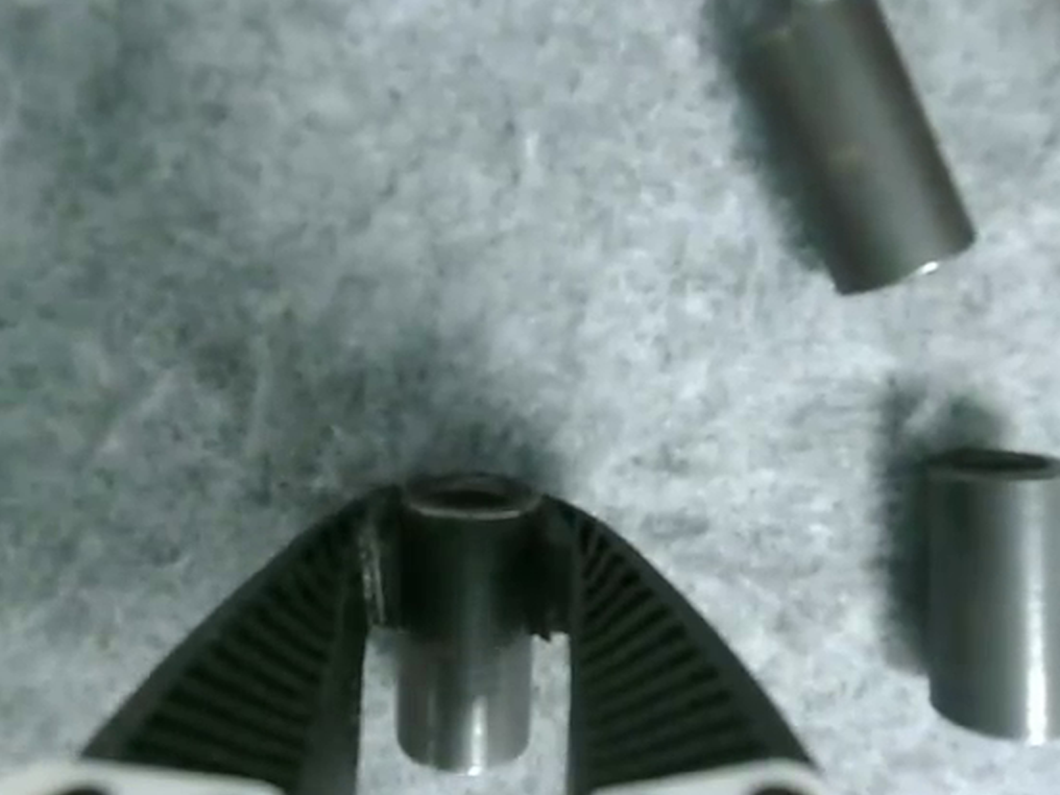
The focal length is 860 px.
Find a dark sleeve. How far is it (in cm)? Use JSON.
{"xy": [459, 646], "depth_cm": 10.8}
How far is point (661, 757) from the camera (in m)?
0.081
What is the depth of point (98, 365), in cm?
11.5
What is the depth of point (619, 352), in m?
0.117
